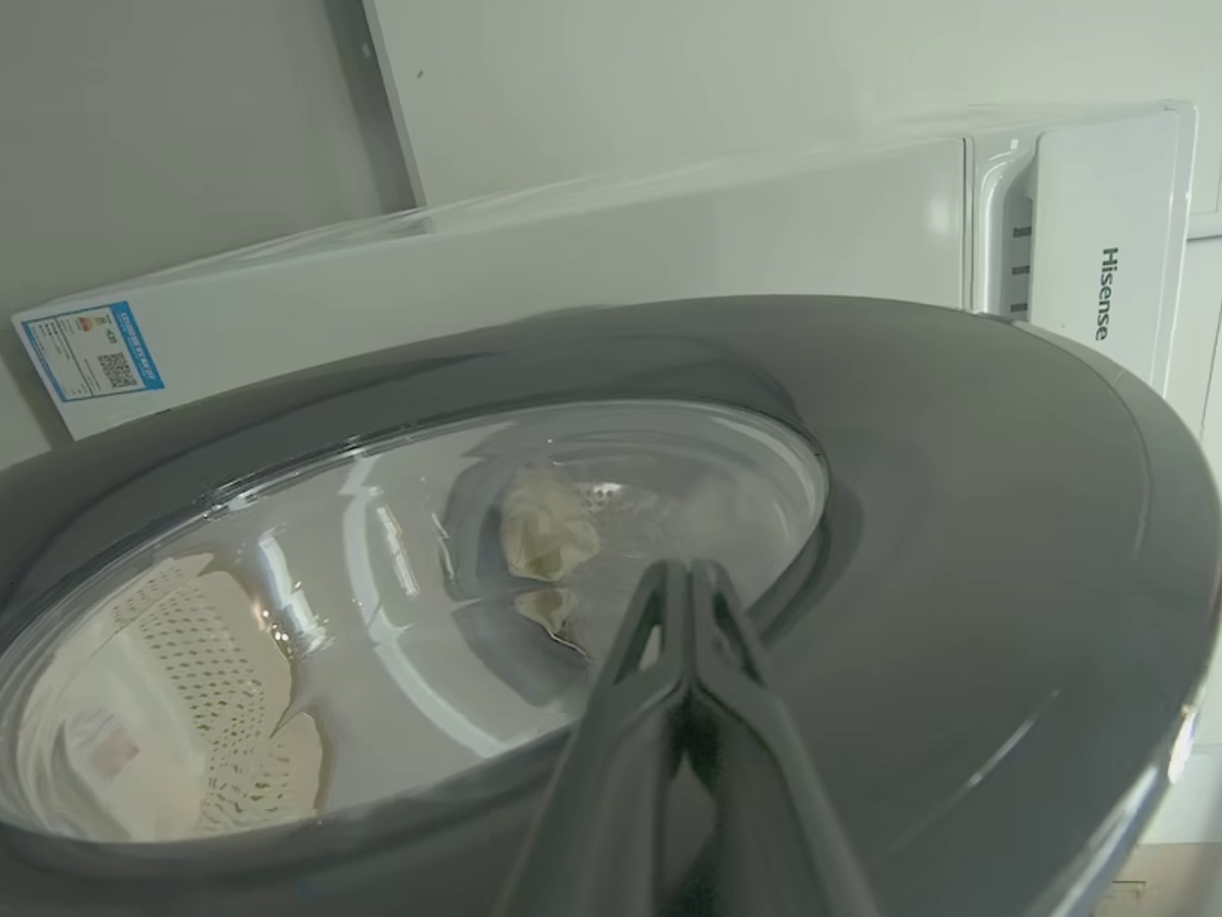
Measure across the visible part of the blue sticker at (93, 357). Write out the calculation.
Actual span: about 6.3 cm
Endpoints: (84, 308), (100, 395)
Span in the image = sqrt((100 - 84)^2 + (395 - 308)^2) = 88 px
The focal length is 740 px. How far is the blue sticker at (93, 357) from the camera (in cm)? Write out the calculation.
Distance = focal length * actual span / span in the image = 740 * 6.3 / 88 = 53.0 cm
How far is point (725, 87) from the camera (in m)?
0.87
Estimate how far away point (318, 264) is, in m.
0.48
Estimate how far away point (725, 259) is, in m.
0.44
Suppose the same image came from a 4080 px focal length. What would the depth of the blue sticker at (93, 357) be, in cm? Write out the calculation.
Distance = focal length * actual span / span in the image = 4080 * 6.3 / 88 = 292.1 cm
